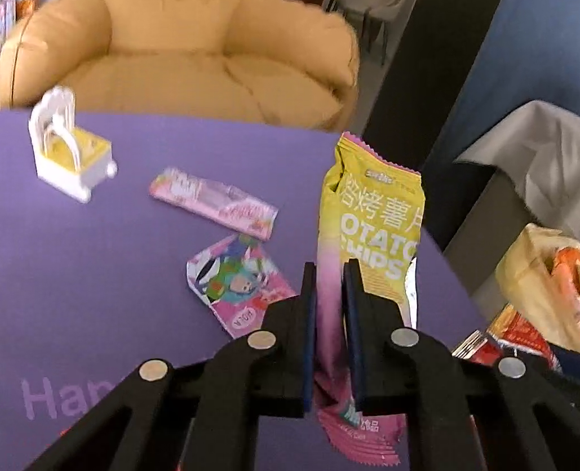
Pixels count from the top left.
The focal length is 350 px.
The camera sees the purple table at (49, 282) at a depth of 21 cm.
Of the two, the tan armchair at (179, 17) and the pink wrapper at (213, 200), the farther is the tan armchair.
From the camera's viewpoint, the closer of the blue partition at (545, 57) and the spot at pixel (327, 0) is the blue partition at (545, 57).
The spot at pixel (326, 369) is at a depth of 10 cm.
